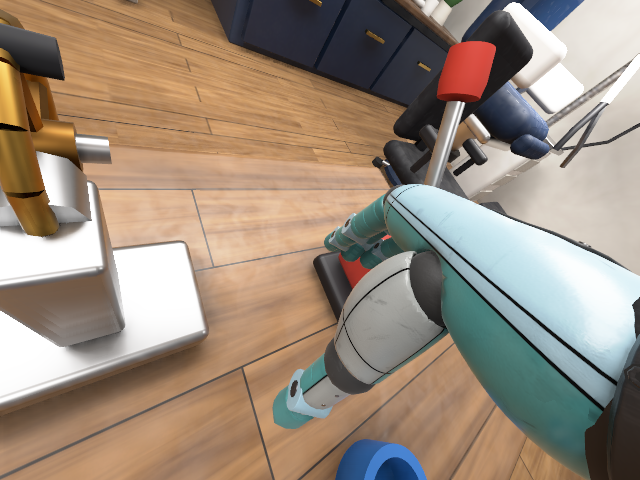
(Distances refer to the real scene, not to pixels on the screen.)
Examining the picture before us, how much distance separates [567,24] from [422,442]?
4005 millimetres

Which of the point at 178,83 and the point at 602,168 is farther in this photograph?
the point at 602,168

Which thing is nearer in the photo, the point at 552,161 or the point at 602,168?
the point at 602,168

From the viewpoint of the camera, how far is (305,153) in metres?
1.860

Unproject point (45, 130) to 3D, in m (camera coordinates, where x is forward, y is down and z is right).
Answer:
(0.127, -0.056, -0.141)

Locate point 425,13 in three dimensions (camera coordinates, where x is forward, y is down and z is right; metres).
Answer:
(2.536, -2.323, 1.082)

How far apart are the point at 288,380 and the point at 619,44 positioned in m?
3.915

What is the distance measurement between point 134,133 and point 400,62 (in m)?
2.868

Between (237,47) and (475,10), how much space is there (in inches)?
119.69

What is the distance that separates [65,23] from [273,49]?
1374 mm

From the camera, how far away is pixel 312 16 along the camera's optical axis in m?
2.061

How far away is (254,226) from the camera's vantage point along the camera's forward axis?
397 millimetres

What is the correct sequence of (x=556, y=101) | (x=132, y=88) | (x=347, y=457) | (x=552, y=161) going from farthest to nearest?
(x=552, y=161) → (x=556, y=101) → (x=132, y=88) → (x=347, y=457)

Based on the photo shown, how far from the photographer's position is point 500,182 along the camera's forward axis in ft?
8.502

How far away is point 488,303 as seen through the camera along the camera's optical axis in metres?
0.061

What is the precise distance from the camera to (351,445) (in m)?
0.311

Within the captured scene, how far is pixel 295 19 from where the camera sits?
79.98 inches

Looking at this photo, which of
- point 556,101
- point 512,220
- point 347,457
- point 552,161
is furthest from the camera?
point 552,161

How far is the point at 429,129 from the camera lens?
43.45 inches

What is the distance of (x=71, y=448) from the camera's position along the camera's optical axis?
0.663 ft

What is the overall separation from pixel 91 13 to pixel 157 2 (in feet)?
1.928

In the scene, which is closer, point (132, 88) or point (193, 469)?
point (193, 469)

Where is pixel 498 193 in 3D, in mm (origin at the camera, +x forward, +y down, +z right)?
(3110, -585, 2245)
